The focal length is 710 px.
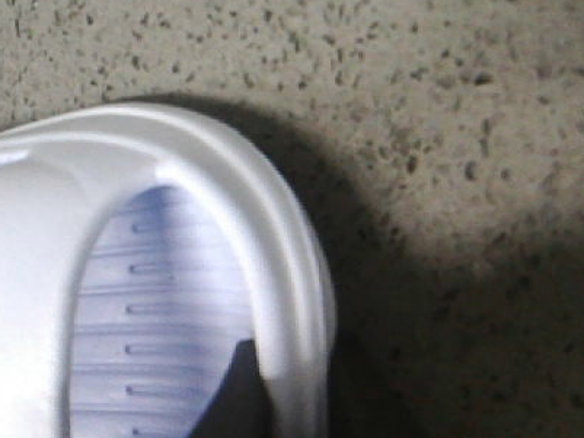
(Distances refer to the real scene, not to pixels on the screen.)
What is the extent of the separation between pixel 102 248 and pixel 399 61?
71 millimetres

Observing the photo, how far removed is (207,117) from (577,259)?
0.074m

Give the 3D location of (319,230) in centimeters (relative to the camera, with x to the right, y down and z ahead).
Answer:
(0.5, 0.2, 13.5)

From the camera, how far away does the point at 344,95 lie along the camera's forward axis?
0.131 meters

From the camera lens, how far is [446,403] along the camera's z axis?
0.122 meters

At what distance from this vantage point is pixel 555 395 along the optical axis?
112mm

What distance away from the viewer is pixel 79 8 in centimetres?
17.0

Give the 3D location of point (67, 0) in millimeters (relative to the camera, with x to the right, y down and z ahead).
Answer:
(-54, -53, 172)

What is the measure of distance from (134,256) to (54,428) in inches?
1.48

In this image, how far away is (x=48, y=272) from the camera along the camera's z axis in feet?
0.418

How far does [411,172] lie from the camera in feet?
0.406

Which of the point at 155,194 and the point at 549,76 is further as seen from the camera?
the point at 155,194

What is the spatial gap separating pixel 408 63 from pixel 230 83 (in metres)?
0.040

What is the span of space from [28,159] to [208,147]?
1.58 inches

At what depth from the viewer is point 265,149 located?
141mm

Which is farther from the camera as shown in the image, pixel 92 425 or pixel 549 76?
pixel 92 425

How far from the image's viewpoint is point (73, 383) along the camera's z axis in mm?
151

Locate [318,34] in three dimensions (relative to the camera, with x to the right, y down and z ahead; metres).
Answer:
(0.005, -0.035, 0.133)

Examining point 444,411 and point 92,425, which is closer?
point 444,411

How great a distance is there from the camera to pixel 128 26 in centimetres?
16.1

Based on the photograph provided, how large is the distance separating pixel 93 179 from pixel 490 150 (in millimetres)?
71
